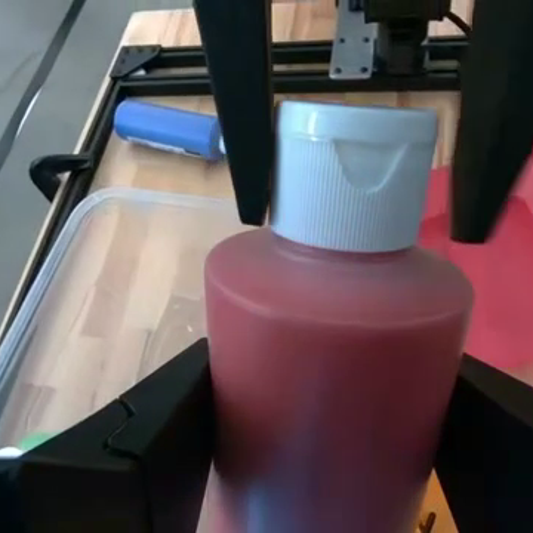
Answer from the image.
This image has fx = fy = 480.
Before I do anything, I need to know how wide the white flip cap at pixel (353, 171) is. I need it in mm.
around 24 millimetres

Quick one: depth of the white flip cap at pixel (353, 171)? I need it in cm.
around 7.2 centimetres

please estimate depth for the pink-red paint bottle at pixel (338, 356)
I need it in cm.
around 7.0 centimetres

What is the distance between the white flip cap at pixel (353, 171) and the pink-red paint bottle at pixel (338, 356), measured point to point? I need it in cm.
around 2.8 centimetres

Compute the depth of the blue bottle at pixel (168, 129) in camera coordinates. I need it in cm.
around 55.3 centimetres

